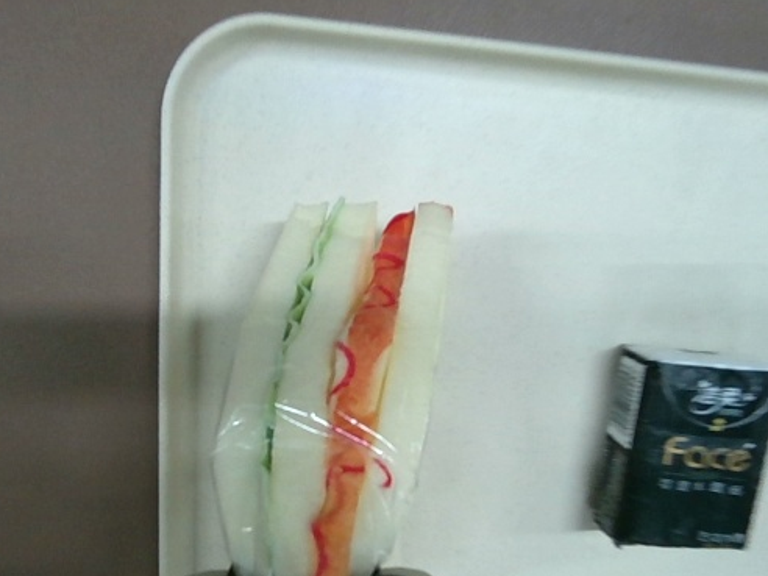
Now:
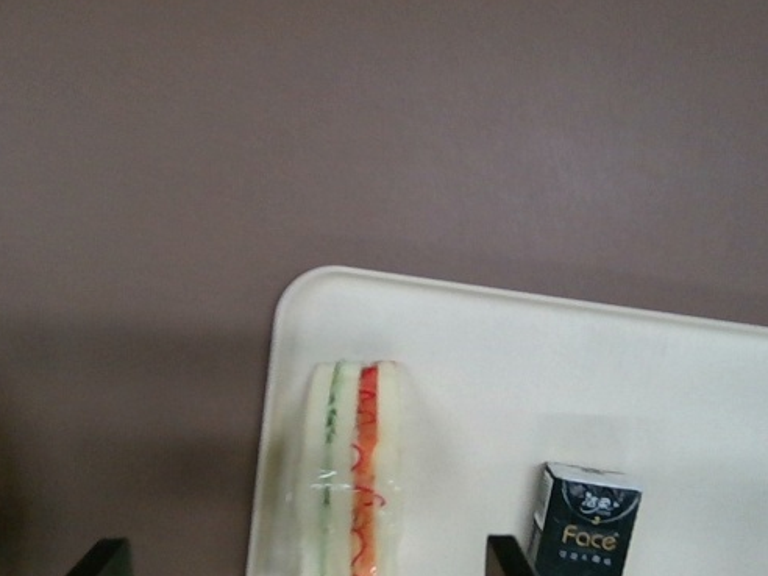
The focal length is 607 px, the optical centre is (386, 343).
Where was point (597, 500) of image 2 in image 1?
[718, 392]
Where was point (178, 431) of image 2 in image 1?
[18, 334]
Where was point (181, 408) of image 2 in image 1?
[18, 293]
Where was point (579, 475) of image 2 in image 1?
[684, 356]
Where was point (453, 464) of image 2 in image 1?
[477, 357]
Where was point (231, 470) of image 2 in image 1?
[116, 393]
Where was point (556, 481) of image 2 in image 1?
[651, 368]
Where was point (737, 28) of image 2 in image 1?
out of view
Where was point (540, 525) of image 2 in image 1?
[625, 442]
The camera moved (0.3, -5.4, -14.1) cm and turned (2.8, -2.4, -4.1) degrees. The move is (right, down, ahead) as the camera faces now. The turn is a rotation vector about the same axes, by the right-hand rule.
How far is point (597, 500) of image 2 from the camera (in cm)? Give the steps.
Match in image 1: (718, 392)
Lens distortion: small
With the camera's turn undone = (718, 392) rotated by (-2.8, 2.4, 4.1) degrees = (748, 449)
Disparity in x = 748 - 597 = 151 px
Pixels from centre = 748 - 386 = 362 px
Depth = (focal length * move right - pixels from centre * move ahead) / disparity = (607 * 0.3 - 362 * (-14.1)) / 151 = (182.1 - (-5104.2)) / 151 = 5286.3 / 151 = 35.0 cm
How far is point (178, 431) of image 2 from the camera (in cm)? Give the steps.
Match in image 1: (18, 334)
Lens distortion: small
With the camera's turn undone = (18, 334) rotated by (-2.8, 2.4, 4.1) degrees = (53, 339)
Disparity in x = 53 - 178 = -125 px
Pixels from centre = 53 - 386 = -333 px
Depth = (focal length * move right - pixels from centre * move ahead) / disparity = (607 * 0.3 - (-333) * (-14.1)) / (-125) = (182.1 - 4695.3) / (-125) = -4513.2 / (-125) = 36.1 cm
